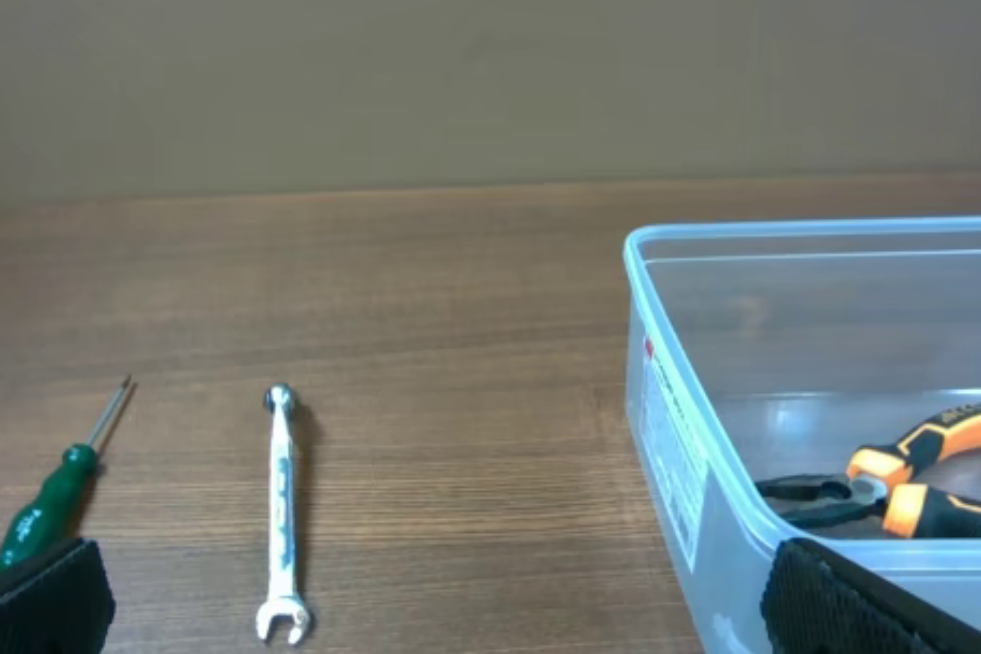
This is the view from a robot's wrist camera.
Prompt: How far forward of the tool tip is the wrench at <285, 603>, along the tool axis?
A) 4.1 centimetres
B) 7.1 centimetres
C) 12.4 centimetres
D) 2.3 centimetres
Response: C) 12.4 centimetres

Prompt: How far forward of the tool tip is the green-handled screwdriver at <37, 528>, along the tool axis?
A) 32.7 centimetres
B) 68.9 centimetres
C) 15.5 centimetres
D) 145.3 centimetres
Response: C) 15.5 centimetres

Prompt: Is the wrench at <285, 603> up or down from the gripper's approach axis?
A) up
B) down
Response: B) down

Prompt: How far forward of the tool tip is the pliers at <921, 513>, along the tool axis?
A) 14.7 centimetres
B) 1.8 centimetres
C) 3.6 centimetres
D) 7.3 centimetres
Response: A) 14.7 centimetres

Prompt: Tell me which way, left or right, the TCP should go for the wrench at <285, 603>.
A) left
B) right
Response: A) left

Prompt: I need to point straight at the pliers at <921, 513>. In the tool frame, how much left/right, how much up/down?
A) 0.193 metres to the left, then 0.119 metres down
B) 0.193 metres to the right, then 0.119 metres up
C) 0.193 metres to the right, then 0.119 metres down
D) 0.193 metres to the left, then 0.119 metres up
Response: C) 0.193 metres to the right, then 0.119 metres down

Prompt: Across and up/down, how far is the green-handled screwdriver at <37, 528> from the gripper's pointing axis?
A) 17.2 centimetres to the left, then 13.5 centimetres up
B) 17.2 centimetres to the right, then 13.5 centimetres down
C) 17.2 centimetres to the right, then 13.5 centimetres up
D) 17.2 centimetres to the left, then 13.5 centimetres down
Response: D) 17.2 centimetres to the left, then 13.5 centimetres down

